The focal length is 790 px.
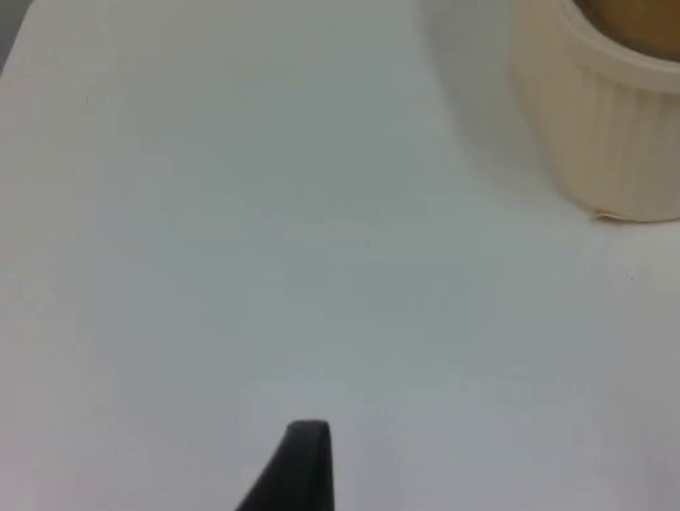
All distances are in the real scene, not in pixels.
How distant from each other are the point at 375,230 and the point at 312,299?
0.067 metres

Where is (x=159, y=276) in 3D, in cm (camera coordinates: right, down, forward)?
(-11.5, 1.3, 50.8)

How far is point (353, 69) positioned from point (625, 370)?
1.065 ft

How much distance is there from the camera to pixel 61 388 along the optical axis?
18.09 inches

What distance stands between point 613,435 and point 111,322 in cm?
29.5

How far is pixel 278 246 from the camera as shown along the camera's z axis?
0.516 meters

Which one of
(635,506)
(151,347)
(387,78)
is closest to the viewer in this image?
(635,506)

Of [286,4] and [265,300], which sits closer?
[265,300]

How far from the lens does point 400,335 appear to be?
18.13 inches

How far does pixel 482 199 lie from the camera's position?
1.724ft

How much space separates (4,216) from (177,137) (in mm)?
133

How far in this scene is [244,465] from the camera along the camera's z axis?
0.417 meters

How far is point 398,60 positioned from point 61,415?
1.211 feet

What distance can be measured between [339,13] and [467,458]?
0.424 m

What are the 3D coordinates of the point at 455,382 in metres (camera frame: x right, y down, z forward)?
(0.064, 0.070, 0.437)

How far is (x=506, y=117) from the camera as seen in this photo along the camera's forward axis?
1.894 ft

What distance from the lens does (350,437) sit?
42.1cm

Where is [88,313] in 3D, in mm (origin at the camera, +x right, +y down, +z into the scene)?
(-155, 36, 494)

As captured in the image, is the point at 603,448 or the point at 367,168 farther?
the point at 367,168

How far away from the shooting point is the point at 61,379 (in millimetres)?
464

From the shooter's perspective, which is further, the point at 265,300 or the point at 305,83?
the point at 305,83

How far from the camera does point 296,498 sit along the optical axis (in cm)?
9.2

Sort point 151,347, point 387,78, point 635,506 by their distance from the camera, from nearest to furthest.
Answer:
point 635,506 → point 151,347 → point 387,78
